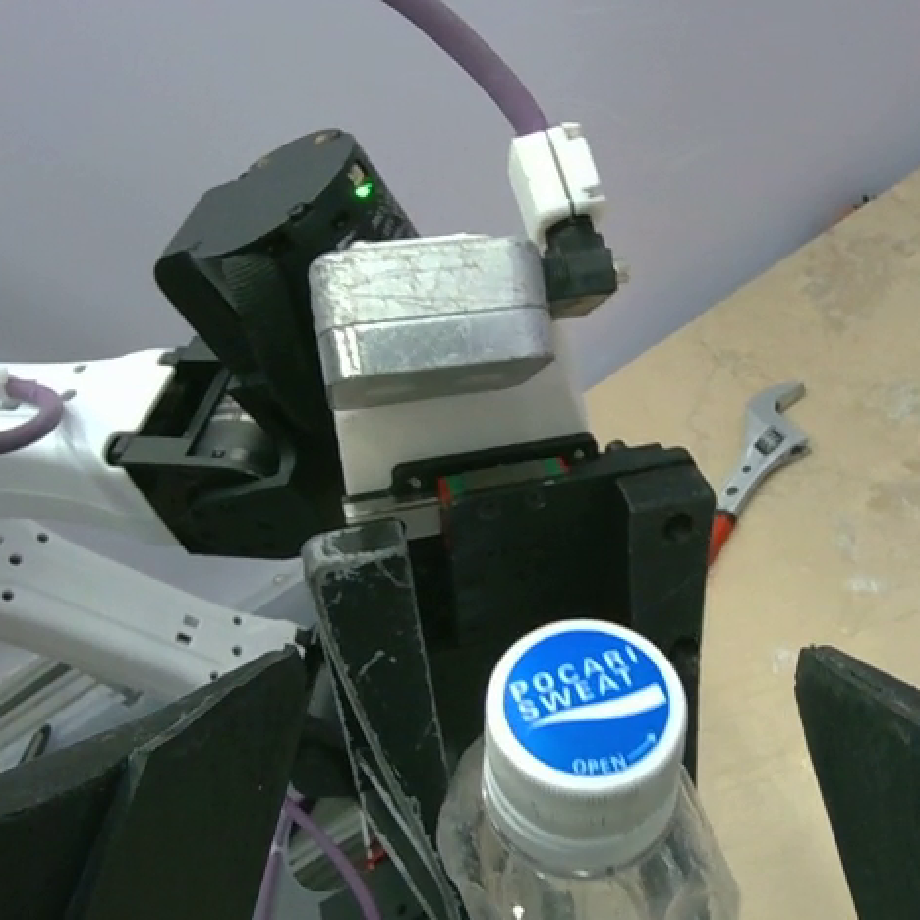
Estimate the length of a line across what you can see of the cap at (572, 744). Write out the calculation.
Physical span: about 2.6 cm
Opposite edges: (486, 741), (683, 749)
Span in the image = sqrt((683 - 486)^2 + (749 - 741)^2) = 197 px
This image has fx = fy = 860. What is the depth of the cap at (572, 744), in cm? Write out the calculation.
Distance = focal length * physical span / span in the image = 860 * 2.6 / 197 = 11.4 cm
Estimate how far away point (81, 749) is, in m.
0.09
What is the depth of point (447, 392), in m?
0.16
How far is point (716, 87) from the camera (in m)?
0.70
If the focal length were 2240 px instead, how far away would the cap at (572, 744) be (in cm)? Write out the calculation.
Distance = focal length * physical span / span in the image = 2240 * 2.6 / 197 = 29.6 cm
